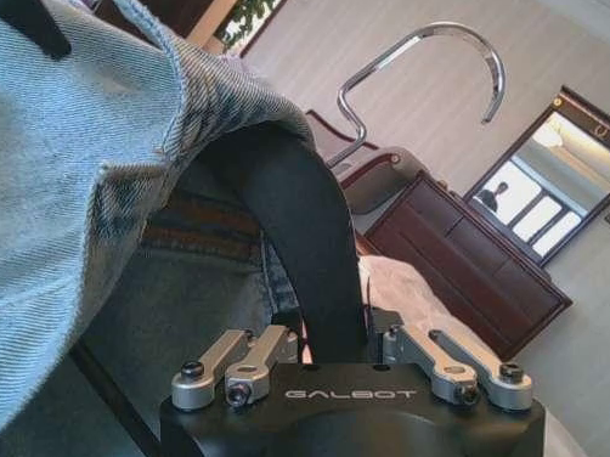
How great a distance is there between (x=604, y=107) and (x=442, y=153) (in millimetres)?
1038

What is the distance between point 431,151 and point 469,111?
1.242ft

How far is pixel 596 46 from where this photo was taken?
2972 mm

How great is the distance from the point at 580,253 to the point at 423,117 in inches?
54.97

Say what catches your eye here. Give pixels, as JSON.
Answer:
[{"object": "hanger", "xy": [299, 233]}]

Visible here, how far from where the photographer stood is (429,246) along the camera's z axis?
115.45 inches

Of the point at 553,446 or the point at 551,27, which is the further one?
the point at 551,27

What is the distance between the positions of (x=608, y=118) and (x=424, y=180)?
1.208m

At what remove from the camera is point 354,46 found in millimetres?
3742

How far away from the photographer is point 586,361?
2.905 metres

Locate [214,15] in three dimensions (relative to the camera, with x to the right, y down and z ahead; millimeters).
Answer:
(-888, -2100, 4595)

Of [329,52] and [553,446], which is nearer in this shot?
[553,446]

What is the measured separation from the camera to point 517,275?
8.843ft

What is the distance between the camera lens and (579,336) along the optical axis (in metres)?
2.931

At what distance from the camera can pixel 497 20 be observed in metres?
3.255

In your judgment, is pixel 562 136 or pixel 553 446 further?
pixel 562 136

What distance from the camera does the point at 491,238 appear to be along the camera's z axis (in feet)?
9.107

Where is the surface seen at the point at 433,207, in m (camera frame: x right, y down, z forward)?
(0.797, -0.134, 2.938)
